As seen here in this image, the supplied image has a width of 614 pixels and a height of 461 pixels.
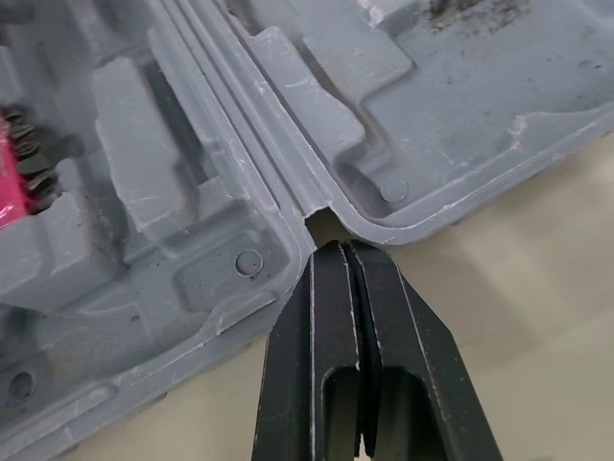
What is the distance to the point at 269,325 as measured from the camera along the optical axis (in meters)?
0.090

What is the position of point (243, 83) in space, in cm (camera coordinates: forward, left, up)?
(11.2, 1.9, 4.3)

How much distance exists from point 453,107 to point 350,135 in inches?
1.28

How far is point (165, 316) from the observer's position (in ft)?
0.340

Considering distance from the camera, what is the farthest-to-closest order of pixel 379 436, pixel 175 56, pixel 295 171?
1. pixel 175 56
2. pixel 295 171
3. pixel 379 436

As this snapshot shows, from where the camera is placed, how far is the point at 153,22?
0.130 metres

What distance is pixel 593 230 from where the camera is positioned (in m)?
0.102

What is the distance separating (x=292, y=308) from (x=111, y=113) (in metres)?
0.094

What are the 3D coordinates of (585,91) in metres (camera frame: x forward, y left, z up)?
(0.103, -0.077, 0.038)

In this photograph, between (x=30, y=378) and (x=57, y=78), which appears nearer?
(x=30, y=378)

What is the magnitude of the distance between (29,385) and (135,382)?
0.038 m

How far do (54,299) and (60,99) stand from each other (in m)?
0.077

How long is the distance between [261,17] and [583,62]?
9.9 centimetres

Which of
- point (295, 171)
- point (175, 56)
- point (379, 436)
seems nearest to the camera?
point (379, 436)

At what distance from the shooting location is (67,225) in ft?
0.340

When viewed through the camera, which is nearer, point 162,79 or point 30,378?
point 30,378

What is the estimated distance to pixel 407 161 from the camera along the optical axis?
107mm

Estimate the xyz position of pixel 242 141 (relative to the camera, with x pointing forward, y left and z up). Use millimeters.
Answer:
(106, 18, 24)

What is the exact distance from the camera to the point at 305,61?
4.73 inches

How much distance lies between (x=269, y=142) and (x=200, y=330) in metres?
0.053

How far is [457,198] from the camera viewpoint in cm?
9.3

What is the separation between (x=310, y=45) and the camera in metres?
0.123
